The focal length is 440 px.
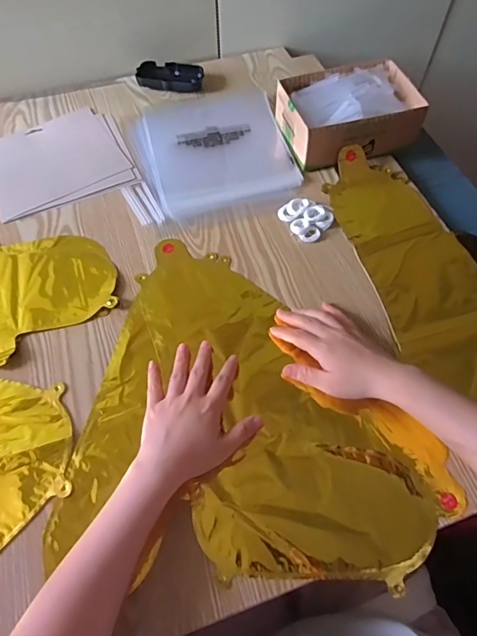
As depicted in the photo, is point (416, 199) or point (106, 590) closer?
point (106, 590)

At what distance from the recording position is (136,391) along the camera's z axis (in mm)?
492

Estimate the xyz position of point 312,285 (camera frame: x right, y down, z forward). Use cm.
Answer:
(9.3, -4.2, 55.9)

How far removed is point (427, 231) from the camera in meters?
0.597

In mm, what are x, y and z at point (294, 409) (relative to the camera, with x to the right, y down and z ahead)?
(61, 99, 480)

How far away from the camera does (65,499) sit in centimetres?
43.3

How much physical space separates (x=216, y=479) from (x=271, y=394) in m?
0.110

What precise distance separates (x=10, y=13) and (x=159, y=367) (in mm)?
588

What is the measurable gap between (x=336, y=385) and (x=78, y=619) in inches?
11.86

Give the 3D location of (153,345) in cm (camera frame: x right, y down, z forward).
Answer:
(-9.9, 3.2, 51.7)

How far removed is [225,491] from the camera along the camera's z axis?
0.433 m

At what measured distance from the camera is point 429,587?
1.867 ft

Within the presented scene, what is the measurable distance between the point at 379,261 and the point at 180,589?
43.2 cm

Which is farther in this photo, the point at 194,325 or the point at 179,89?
the point at 179,89

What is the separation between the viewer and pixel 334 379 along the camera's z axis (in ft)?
1.519

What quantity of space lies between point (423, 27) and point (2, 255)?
864 mm

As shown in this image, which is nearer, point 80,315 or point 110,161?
point 80,315

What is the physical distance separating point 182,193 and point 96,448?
0.367 metres

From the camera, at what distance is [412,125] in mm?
632

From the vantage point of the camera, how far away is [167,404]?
1.498 feet

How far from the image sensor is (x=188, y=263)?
1.886ft

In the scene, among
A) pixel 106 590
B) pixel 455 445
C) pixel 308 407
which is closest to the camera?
pixel 106 590

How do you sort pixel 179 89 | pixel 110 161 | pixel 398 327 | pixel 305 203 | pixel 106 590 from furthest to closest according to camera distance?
pixel 179 89
pixel 110 161
pixel 305 203
pixel 398 327
pixel 106 590
